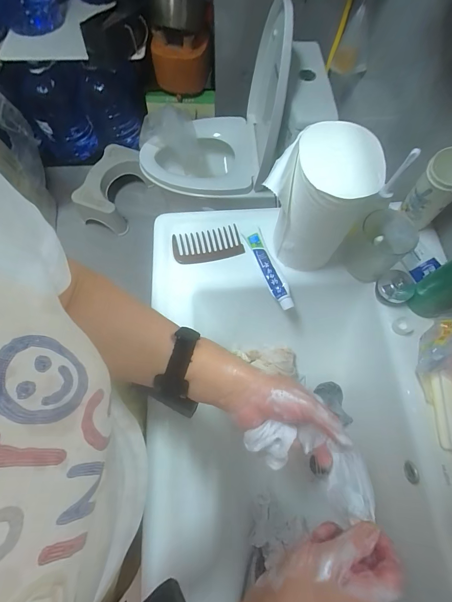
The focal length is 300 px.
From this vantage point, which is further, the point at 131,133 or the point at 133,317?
the point at 131,133

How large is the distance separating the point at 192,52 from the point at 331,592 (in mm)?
1671

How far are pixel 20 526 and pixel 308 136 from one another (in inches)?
17.78

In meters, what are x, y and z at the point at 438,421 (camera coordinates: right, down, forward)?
(0.306, 0.174, 0.434)

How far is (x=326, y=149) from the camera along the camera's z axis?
0.411 metres

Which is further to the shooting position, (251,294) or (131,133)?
(131,133)

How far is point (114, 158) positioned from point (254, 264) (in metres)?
1.356

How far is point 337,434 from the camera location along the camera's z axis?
0.987 feet

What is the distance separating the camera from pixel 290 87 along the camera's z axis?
2.983 feet

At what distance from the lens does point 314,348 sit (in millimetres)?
585

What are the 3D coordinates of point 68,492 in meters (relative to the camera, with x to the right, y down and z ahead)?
(-0.075, 0.092, 0.144)

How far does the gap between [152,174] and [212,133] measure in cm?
30.6

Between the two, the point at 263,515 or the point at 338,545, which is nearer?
the point at 338,545

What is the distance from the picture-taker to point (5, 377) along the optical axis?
0.131 metres

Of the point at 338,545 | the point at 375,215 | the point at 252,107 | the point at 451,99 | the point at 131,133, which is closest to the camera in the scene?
the point at 338,545

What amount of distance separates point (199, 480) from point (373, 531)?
9.97 inches

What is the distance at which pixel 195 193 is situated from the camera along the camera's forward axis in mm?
1119

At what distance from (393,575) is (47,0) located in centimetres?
210.9

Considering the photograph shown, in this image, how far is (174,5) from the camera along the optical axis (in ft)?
3.760

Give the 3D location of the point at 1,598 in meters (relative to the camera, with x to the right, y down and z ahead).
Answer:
(-0.085, 0.112, 0.114)

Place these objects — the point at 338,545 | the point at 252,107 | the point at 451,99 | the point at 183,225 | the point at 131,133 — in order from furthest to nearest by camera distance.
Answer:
the point at 131,133, the point at 252,107, the point at 451,99, the point at 183,225, the point at 338,545

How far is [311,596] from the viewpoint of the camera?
226 mm

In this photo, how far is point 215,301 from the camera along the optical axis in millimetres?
520
